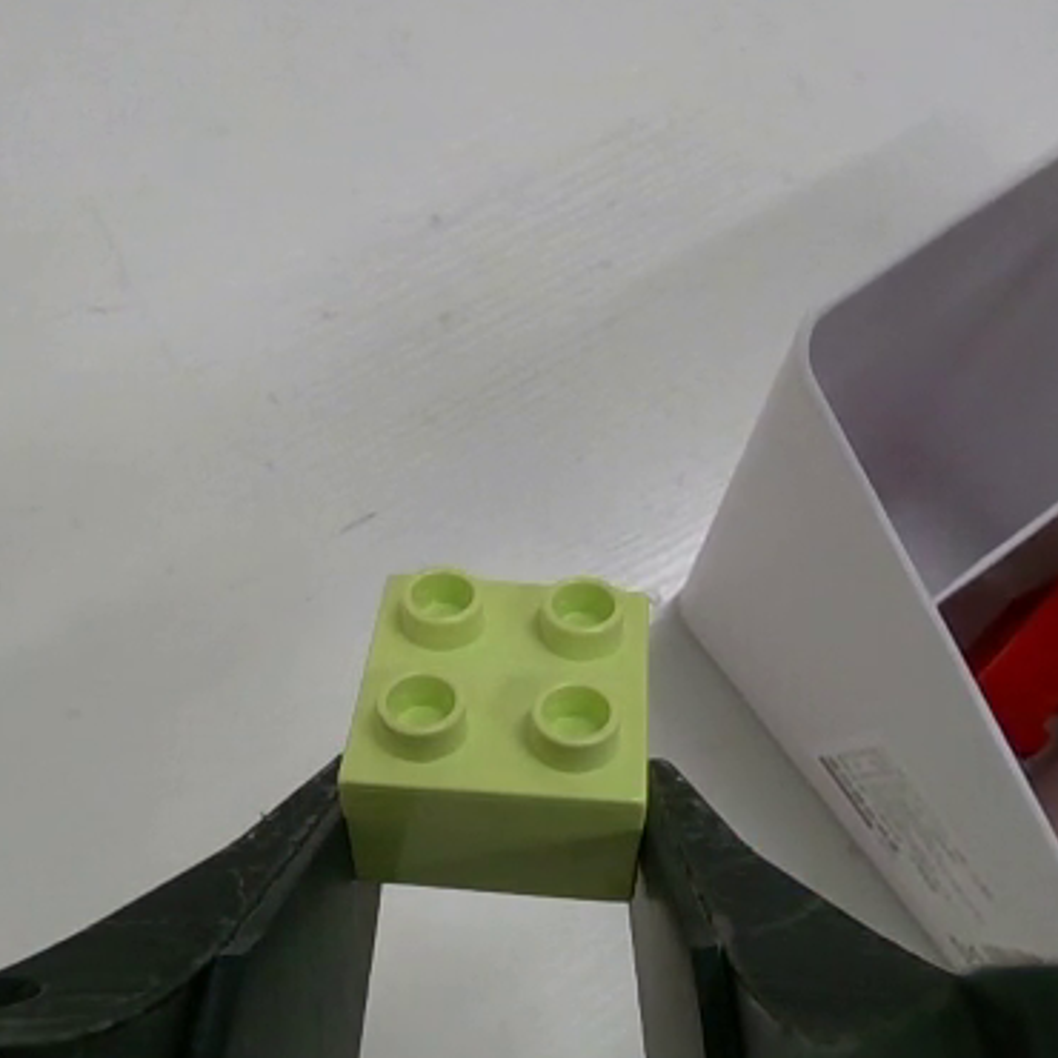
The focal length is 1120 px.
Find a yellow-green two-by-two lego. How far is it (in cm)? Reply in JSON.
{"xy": [498, 736], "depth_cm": 11.9}
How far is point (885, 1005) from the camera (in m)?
0.069
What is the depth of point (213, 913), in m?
0.092
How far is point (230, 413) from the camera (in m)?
0.311
